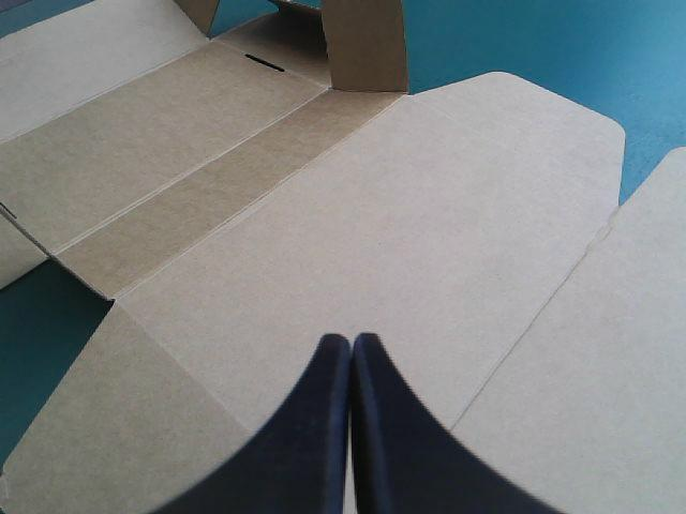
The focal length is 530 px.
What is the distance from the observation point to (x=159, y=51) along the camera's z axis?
21.10 inches

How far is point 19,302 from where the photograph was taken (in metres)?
0.332

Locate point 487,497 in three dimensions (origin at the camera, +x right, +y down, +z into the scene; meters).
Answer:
(0.017, 0.031, 0.062)

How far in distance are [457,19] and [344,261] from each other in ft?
1.231

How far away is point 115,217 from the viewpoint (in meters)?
0.378

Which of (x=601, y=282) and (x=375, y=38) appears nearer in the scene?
(x=601, y=282)

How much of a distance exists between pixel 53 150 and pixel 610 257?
1.394 feet

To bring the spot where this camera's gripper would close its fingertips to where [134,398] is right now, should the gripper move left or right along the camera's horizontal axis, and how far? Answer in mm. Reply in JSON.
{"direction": "left", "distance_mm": 110}

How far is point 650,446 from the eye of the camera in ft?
0.829

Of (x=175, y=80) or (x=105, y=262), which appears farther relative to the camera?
(x=175, y=80)

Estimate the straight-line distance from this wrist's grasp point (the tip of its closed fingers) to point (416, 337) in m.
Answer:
0.183

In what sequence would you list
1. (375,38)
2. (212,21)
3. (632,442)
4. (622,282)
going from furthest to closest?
(212,21)
(375,38)
(622,282)
(632,442)

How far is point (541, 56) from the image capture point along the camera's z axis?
521 millimetres

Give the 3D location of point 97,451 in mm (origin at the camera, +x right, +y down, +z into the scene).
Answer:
(-120, 107, 261)

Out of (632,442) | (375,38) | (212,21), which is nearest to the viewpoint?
(632,442)

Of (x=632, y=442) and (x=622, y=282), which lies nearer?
(x=632, y=442)

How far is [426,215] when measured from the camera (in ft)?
1.207

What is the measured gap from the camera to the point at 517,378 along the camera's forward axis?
280 mm

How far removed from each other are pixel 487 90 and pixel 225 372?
1.120 ft

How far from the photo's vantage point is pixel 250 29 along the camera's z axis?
1.914 feet

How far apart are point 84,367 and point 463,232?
24.3cm

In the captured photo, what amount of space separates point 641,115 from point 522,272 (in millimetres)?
214

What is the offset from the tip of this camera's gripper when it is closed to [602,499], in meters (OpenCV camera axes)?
(0.114, 0.087, 0.115)

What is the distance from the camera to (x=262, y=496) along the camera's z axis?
0.062 metres

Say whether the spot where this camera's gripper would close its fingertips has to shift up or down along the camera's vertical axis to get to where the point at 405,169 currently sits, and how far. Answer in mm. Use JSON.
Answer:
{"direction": "up", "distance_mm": 80}

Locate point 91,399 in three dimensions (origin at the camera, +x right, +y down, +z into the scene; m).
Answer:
(-0.132, 0.088, 0.281)

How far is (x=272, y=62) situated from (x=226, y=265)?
26.7 centimetres
